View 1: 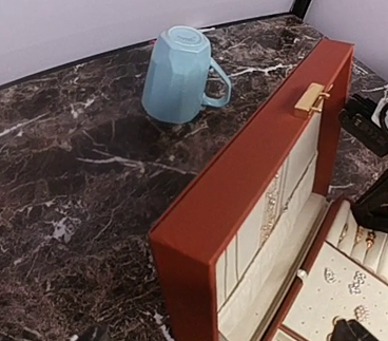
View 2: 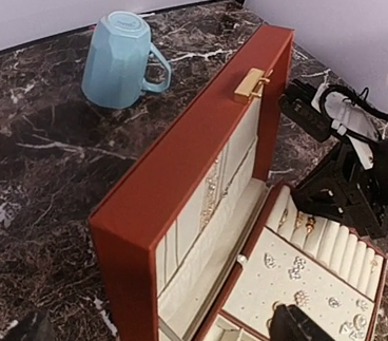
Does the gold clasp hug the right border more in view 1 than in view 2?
Yes.
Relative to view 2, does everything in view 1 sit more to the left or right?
Right.
